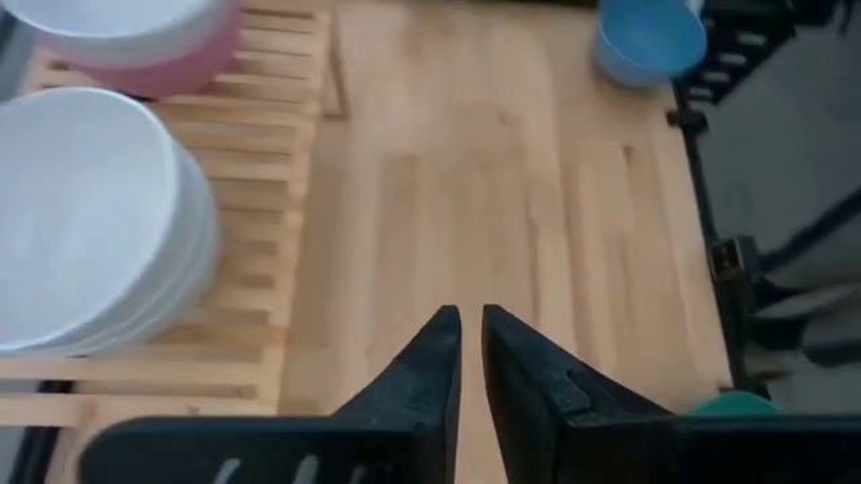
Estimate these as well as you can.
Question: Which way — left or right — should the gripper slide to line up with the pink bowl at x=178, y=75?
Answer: left

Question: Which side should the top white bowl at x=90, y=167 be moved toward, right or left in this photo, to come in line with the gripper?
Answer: right

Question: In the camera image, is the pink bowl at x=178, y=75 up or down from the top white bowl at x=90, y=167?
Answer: up

